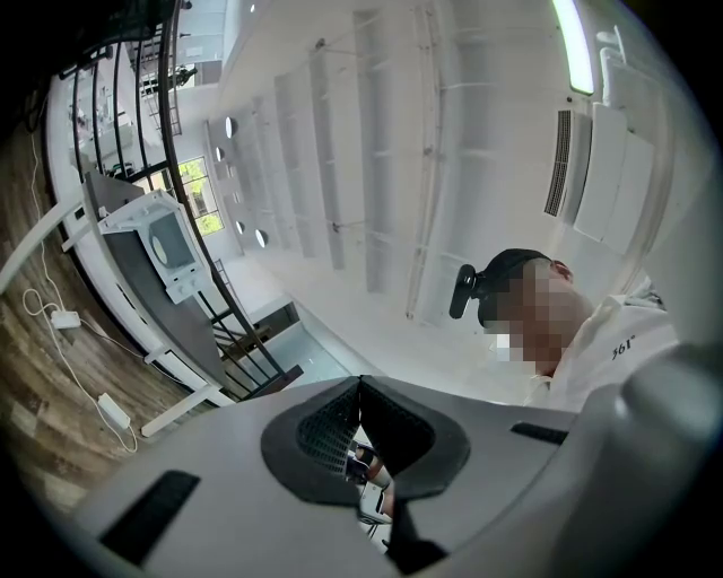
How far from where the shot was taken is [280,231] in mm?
5753

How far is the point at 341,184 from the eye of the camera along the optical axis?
3.181 meters

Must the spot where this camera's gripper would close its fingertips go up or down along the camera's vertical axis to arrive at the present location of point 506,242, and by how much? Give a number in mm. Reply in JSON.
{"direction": "up", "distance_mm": 673}

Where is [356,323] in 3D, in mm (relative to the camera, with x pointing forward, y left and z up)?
(3551, 86, -654)

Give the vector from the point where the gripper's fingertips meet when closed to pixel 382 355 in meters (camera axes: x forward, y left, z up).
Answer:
(2.856, -0.385, -1.076)

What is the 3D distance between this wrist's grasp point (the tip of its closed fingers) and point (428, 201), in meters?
2.479

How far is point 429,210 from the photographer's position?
2.095 m

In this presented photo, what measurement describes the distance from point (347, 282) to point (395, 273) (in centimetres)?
161.6

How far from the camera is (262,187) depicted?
5079mm

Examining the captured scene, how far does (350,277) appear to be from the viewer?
14.528 ft

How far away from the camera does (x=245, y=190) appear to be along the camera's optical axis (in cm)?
542.9

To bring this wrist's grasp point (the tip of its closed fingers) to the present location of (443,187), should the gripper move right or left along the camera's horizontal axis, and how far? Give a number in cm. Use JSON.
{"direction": "right", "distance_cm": 102.6}

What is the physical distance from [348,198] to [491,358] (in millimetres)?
4060

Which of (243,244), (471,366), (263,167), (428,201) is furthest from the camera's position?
(243,244)

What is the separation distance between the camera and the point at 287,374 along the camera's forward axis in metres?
2.576

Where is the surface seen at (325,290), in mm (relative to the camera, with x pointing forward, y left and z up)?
(4409, 901, 42)

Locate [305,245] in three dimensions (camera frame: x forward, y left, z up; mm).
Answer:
(5254, 1759, 1504)

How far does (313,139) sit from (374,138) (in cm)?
171.7

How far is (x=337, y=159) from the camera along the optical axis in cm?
292.4

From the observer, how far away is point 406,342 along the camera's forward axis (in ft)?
10.117

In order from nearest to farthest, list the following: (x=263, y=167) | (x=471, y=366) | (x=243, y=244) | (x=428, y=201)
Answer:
(x=428, y=201), (x=471, y=366), (x=263, y=167), (x=243, y=244)

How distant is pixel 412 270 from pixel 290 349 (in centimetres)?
454.8

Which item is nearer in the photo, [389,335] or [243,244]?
[389,335]

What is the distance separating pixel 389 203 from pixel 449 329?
8.114 feet

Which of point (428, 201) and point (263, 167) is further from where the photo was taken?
point (263, 167)

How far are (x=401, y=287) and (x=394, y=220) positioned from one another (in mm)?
1290

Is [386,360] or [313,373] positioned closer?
[386,360]
